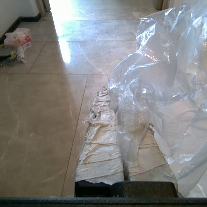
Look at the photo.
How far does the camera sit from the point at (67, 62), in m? It's roughly 1.276 m from the lens.
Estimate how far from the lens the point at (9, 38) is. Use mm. Around 1355 mm.
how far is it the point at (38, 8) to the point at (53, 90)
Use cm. Close to 108.3 cm.
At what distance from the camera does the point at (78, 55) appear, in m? Roughly 1.329 m.
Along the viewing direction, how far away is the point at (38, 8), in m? It's 1.737 m away.
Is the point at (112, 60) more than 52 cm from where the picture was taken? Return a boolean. True
